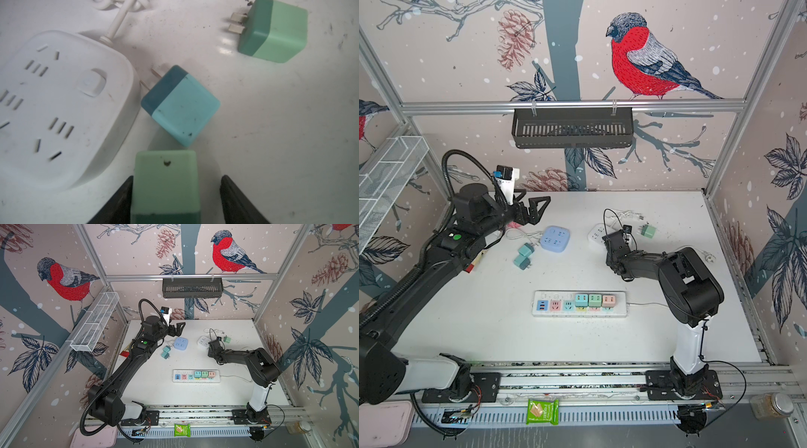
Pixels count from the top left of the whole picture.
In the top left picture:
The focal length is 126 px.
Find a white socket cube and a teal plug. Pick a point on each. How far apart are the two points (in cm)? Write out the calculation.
White socket cube: pixel (58, 106), depth ≈ 8.3 cm
Teal plug: pixel (182, 108), depth ≈ 8.6 cm
Gap in the image plane ≈ 8.2 cm
Depth gap = 8.6 − 8.3 = 0.3 cm
Total distance = √(gap in the image plane² + depth gap²) = √(8.2² + 0.3²) = 8.2 cm
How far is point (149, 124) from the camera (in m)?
0.109
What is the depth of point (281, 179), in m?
0.099
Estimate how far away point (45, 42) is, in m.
0.096
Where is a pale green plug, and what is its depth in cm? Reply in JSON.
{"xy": [167, 174], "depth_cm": 7.7}
